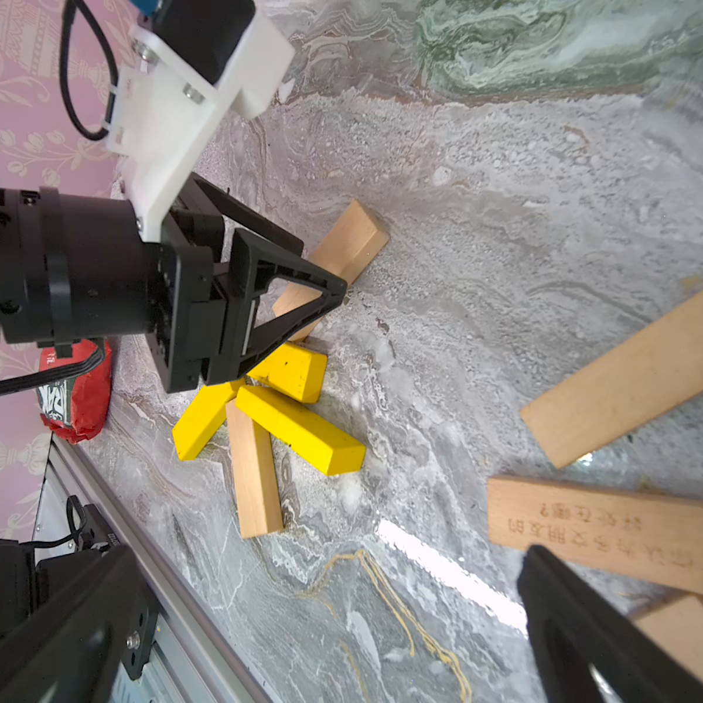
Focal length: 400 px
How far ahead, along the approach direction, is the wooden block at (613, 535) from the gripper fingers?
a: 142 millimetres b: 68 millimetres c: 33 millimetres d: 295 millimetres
c
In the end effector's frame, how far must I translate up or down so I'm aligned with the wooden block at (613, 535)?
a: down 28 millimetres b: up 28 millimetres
a
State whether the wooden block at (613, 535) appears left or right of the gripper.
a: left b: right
b
